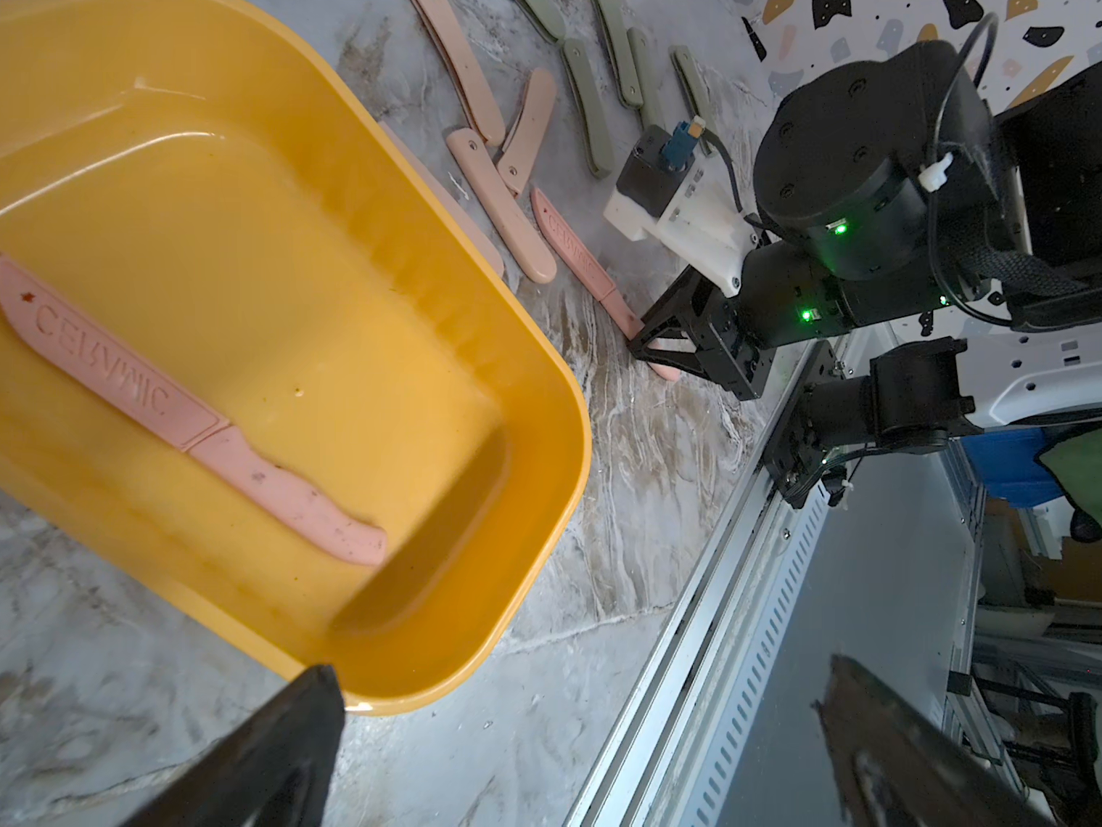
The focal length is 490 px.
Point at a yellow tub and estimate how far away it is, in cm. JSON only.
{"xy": [128, 135], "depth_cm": 19.2}
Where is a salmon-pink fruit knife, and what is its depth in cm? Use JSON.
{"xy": [50, 326], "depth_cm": 17.3}
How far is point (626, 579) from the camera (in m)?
0.34
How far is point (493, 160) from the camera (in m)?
0.32
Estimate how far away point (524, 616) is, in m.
0.29
